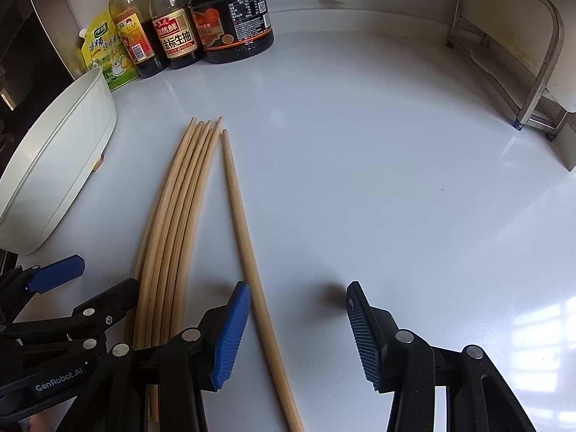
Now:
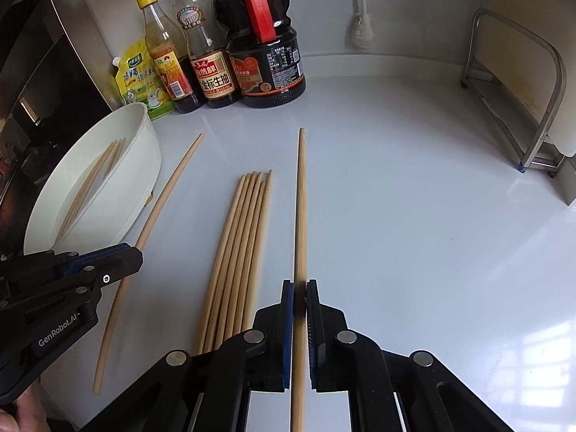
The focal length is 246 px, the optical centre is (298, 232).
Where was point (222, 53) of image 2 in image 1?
[184, 10]
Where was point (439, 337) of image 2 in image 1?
[433, 317]
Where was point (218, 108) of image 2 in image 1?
[181, 69]
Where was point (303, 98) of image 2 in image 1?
[270, 51]
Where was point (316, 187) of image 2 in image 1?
[272, 131]
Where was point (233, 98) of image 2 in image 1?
[196, 56]
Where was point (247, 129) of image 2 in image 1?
[206, 83]
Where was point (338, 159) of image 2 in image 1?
[302, 102]
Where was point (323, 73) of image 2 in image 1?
[295, 28]
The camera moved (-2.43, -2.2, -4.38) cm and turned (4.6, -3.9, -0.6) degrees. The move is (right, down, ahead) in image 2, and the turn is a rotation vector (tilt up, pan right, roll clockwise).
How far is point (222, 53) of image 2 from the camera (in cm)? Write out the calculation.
Match in image 1: (184, 10)
Lens distortion: too large to triangulate
Depth by eye ~ 27.8 cm
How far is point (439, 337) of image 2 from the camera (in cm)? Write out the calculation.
Match in image 1: (433, 317)
Lens distortion: too large to triangulate
Depth by eye ~ 14.9 cm
